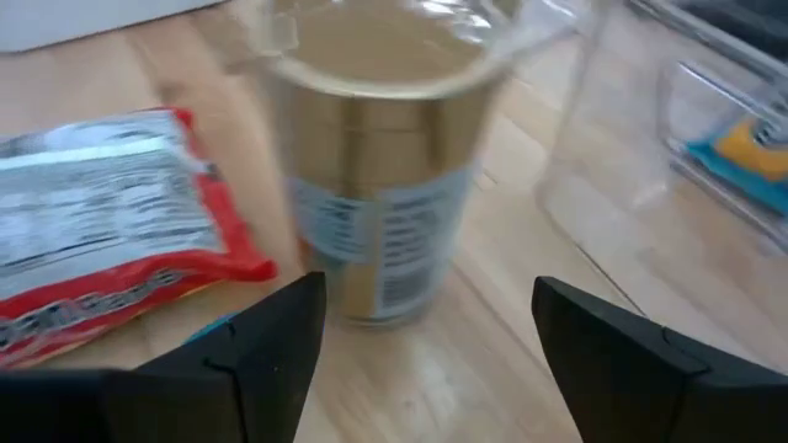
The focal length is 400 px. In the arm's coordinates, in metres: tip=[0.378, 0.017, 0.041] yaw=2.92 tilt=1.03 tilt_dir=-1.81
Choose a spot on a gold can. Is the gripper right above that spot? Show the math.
Gold can: pixel (383, 185)
Spot straight below the gripper: (416, 363)
Offset right in the image ≈ -0.013 m
Offset up in the image ≈ 0.009 m
Image right, in the arm's axes = (cos(yaw), sin(yaw)) = (cos(2.92), sin(2.92)) = (-0.976, 0.220)
Image up, in the arm's axes = (-sin(yaw), cos(yaw)) = (-0.220, -0.976)
Move = offset right × image right + offset up × image up = -0.013 × (-0.976, 0.220) + 0.009 × (-0.220, -0.976) = (0.011, -0.012) m
Goal = tip + move = (0.378, 0.017) + (0.011, -0.012) = (0.389, 0.005) m
Length of the move = √(0.011² + (-0.012)²) = 0.016 m
Lined up (within 0.02 m)? 0.016 < 0.02, so yes
